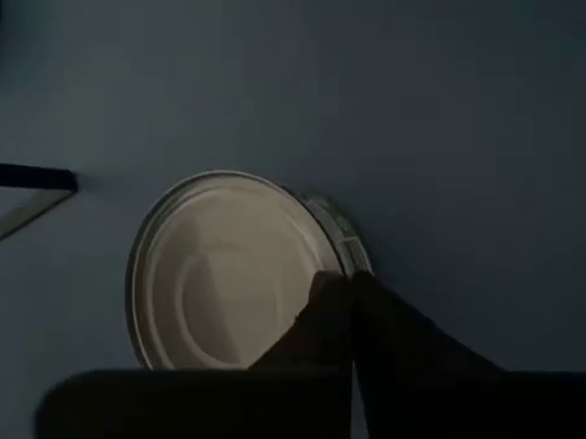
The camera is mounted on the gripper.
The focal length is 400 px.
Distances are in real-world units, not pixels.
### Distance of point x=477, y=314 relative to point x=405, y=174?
5.1 centimeters

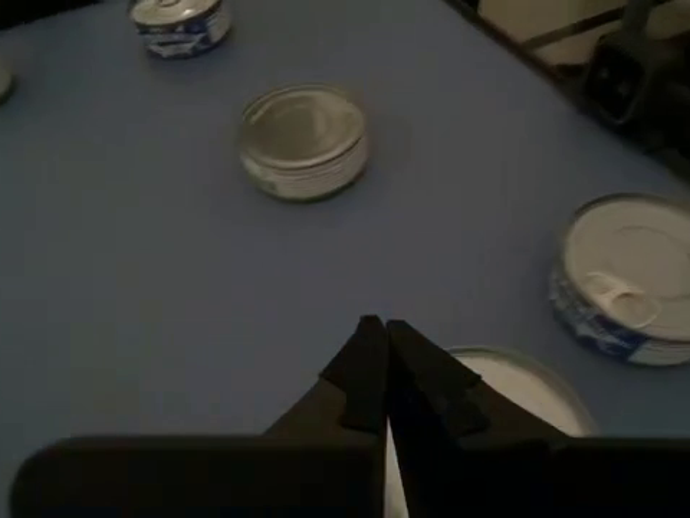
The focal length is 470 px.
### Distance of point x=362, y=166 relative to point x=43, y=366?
22.0 centimeters

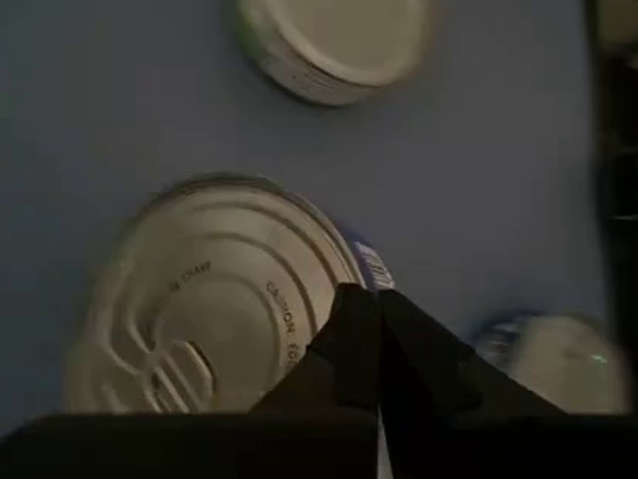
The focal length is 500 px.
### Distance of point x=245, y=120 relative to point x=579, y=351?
19.9 centimeters

